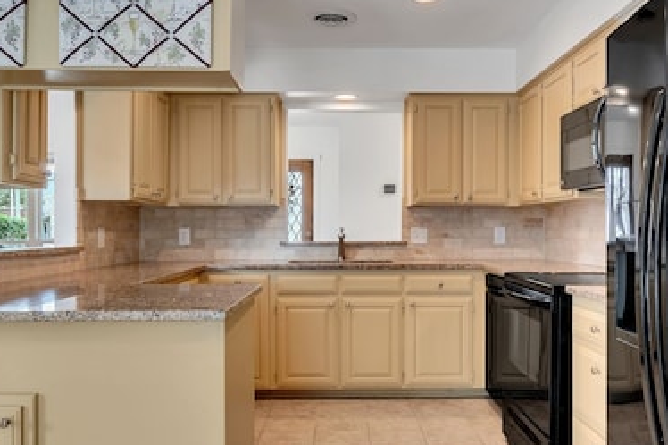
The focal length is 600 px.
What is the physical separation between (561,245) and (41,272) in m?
3.24

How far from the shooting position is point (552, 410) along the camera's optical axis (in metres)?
2.49

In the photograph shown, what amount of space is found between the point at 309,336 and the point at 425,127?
5.56 ft

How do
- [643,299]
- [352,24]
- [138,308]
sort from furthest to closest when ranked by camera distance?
1. [352,24]
2. [138,308]
3. [643,299]

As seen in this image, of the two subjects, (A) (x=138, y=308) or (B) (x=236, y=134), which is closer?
(A) (x=138, y=308)

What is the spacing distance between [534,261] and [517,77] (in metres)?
1.30

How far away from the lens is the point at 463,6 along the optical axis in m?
3.46

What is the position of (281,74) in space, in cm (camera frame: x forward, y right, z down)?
(431, -36, -104)

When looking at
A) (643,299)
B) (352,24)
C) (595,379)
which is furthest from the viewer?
(352,24)

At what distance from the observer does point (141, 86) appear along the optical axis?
2.45m

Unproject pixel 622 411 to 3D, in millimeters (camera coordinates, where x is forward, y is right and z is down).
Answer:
(1591, 802, 526)

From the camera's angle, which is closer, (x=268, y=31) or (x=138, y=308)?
(x=138, y=308)

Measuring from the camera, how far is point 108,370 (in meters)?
1.94

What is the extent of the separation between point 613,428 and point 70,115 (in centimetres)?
318

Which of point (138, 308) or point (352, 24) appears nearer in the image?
point (138, 308)

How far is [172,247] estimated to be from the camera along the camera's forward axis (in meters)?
4.65

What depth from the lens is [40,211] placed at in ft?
11.1

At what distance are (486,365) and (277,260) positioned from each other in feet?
5.85

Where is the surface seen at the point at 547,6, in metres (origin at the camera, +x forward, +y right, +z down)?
(3.41, 1.22, -1.23)

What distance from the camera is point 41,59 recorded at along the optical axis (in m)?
2.11

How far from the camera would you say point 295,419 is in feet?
12.0

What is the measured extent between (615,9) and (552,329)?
1.44 meters

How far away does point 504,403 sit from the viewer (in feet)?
10.4
